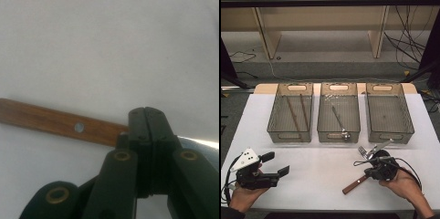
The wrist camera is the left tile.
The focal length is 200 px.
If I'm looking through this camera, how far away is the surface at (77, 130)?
12.2 centimetres.
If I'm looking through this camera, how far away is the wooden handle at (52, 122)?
12.6 centimetres.
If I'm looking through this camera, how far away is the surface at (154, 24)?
13.0 centimetres.
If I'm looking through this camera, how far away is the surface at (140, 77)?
12.6 centimetres.
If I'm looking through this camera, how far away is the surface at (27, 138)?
13.6 centimetres.
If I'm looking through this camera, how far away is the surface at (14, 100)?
14.4 centimetres.
